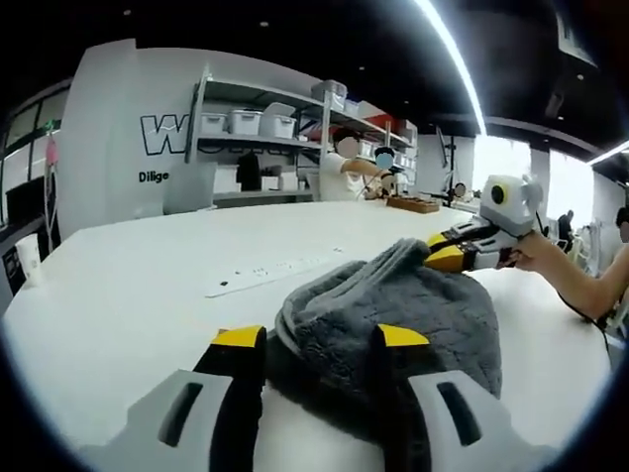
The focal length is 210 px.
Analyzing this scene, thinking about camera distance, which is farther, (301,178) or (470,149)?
(470,149)

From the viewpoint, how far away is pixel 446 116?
3.715 meters

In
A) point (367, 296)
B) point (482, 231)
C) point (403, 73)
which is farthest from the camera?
point (403, 73)

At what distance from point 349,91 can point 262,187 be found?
2.607m

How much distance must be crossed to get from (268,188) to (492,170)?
5.326 meters

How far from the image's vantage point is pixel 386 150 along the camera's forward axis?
204.3cm

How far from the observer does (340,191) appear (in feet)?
4.698

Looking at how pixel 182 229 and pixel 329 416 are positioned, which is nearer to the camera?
pixel 329 416

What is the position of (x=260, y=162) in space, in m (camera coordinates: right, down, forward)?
(-0.714, -0.963, 2.570)

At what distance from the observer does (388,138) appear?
10.698ft

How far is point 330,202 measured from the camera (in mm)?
1138

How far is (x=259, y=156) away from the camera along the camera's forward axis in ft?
8.326

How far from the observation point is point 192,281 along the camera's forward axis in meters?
0.252

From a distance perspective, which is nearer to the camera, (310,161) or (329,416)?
(329,416)

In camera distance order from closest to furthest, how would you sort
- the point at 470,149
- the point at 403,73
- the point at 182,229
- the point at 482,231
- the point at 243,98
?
the point at 482,231
the point at 182,229
the point at 243,98
the point at 403,73
the point at 470,149

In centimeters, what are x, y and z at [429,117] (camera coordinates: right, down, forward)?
(282.3, -292.7, 401.7)

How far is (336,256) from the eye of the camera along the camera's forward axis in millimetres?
382

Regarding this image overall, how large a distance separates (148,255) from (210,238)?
155 millimetres

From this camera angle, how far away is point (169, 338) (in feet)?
0.474

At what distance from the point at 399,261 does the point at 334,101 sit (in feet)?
9.393

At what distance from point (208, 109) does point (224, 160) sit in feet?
2.190

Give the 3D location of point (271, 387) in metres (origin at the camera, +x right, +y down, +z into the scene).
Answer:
(-0.031, 0.109, 0.121)

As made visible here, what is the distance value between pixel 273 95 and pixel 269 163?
3.143 feet
